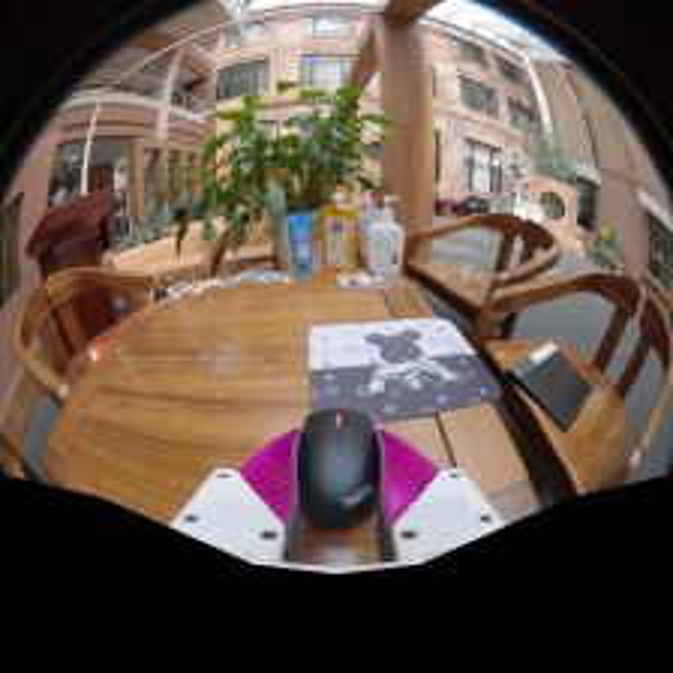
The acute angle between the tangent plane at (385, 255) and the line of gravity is 2 degrees.
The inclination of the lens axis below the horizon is 34 degrees.
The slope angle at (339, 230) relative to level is 89 degrees.
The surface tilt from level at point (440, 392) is 2 degrees.
